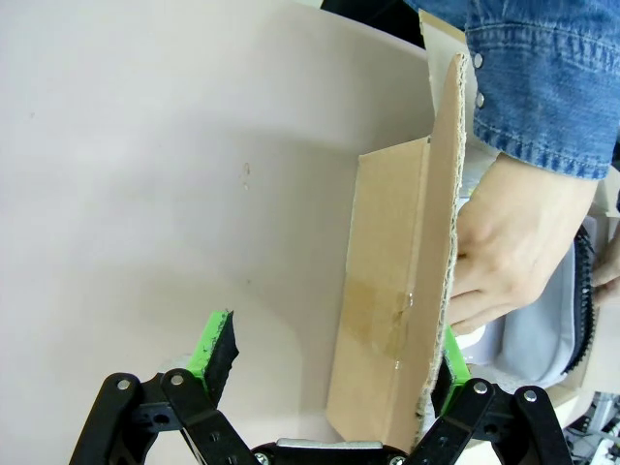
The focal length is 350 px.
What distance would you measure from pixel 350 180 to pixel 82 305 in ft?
0.837

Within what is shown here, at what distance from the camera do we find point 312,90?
0.298m

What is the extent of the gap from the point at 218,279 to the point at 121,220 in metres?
0.092

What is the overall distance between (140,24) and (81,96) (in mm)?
80

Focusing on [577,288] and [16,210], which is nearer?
[16,210]

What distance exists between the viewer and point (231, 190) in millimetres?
277

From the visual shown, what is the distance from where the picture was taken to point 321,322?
0.312m

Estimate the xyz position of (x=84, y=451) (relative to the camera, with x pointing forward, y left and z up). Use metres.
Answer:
(0.061, 0.055, -0.052)

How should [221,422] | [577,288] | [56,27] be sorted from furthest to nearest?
[577,288]
[56,27]
[221,422]

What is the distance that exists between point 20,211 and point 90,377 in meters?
0.147

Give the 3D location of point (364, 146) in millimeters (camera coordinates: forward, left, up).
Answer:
(320, -50, 85)

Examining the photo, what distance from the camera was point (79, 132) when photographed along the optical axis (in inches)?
8.94

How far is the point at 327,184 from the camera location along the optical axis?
1.012 feet

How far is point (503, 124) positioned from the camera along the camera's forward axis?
0.588 ft

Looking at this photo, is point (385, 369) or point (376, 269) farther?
point (376, 269)

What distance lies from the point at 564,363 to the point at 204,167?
1.323 ft

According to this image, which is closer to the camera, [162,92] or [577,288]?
[162,92]

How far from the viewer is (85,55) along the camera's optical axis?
22.2 centimetres

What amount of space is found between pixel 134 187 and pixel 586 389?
58.8 cm

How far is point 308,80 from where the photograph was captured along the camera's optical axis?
0.297 meters

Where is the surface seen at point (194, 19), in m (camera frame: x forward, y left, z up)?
(0.254, 0.102, 0.190)

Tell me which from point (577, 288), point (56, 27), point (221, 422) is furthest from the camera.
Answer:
point (577, 288)

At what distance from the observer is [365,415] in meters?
0.254
